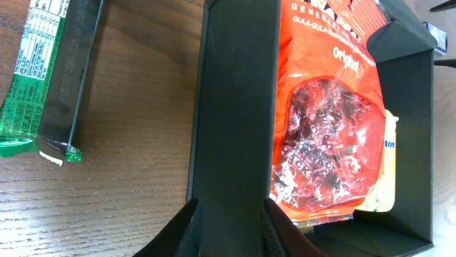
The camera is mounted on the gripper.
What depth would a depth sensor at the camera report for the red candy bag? 134 millimetres
